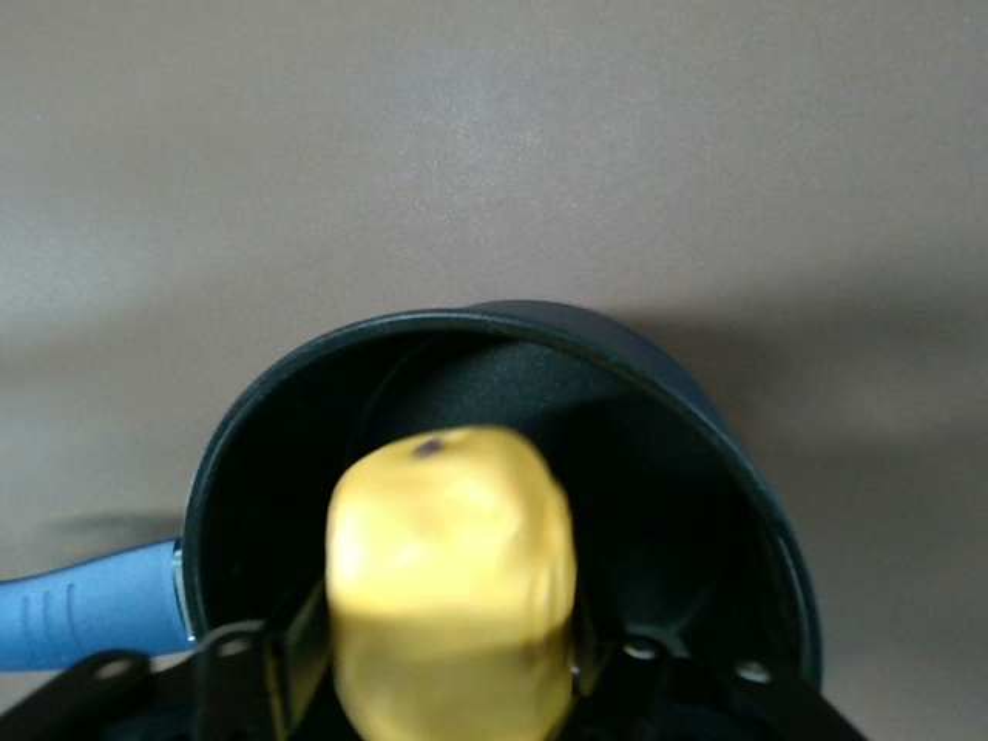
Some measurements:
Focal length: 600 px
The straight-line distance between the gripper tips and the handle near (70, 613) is 11.9 centimeters.
